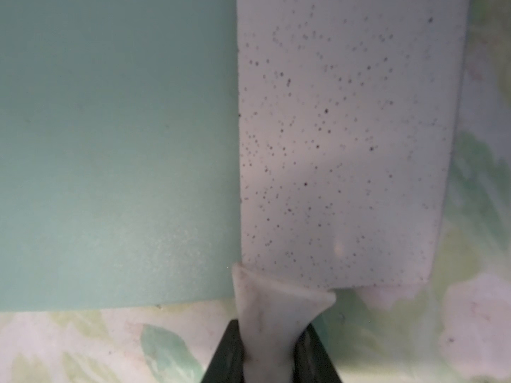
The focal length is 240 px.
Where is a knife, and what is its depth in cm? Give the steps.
Location: (343, 138)
Endpoints: (240, 183), (445, 186)
Size in the image = sqrt((445 - 240)**2 + (186 - 183)**2) = 205 px
Actual size ~ 6.8 cm
Distance = focal length * actual size / size in the image = 240 * 6.8 / 205 = 8.0 cm
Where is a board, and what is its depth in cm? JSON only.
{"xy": [68, 138], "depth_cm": 8.3}
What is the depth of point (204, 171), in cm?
8.4
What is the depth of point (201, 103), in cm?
8.0
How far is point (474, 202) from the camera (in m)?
0.08
